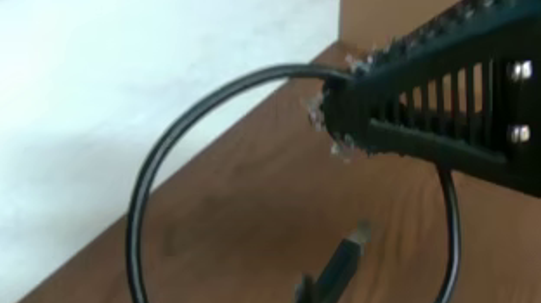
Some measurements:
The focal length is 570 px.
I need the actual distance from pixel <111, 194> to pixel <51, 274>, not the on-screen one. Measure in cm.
From pixel <111, 194> to pixel <51, 274> it is 12.1 cm.
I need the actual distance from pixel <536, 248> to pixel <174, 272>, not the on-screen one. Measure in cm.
From pixel <536, 248> to pixel <174, 272> it is 47.7 cm.
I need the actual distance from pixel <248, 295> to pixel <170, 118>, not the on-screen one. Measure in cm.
From pixel <248, 295> to pixel <170, 118> it is 26.3 cm.
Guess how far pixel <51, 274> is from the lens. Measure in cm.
From where the picture was taken, pixel <51, 274> is about 71.6 cm away.
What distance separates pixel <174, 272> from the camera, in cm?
Along the camera's viewing axis, pixel <174, 272> is 71.8 cm out.
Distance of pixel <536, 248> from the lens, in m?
Measured from the camera, pixel <536, 248> is 0.731 m away.
